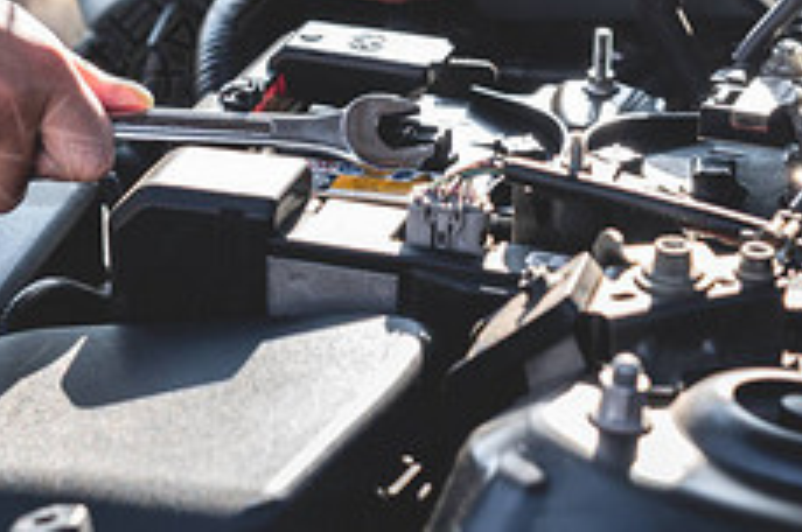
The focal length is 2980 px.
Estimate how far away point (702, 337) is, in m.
1.116
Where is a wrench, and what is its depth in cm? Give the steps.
Position in the image: (295, 131)
Opposite edges: (113, 124), (436, 141)
Apparent size = sqrt((436 - 113)**2 + (141 - 124)**2) = 323 px
Physical size ~ 14.0 cm
Depth = focal length * physical size / apparent size = 2980 * 14.0 / 323 = 129.2 cm
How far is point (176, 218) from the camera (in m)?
1.213
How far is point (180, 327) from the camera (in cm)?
121.4
